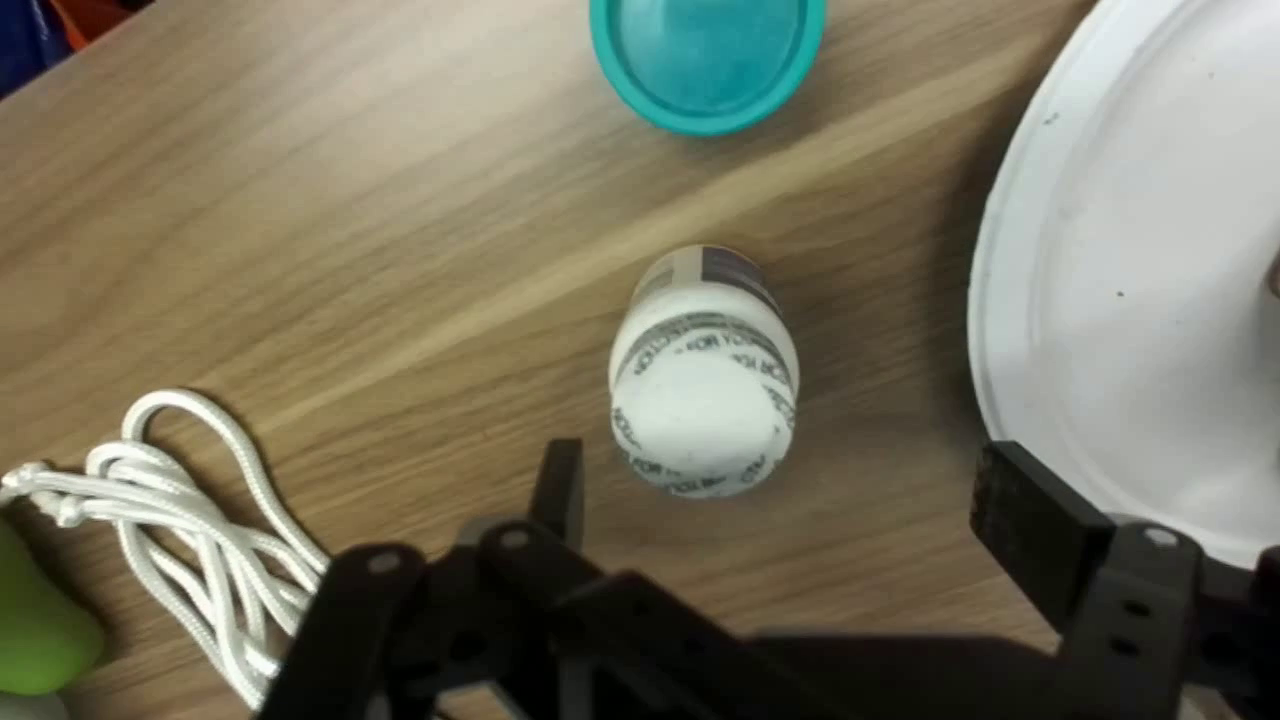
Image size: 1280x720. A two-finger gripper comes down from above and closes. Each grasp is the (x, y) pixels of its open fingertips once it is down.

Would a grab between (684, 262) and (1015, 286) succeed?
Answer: No

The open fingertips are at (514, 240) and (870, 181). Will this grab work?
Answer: No

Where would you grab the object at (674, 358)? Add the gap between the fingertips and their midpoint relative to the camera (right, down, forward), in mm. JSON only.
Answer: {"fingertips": [[581, 361], [841, 360]], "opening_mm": 65, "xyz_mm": [17, -1, 183]}

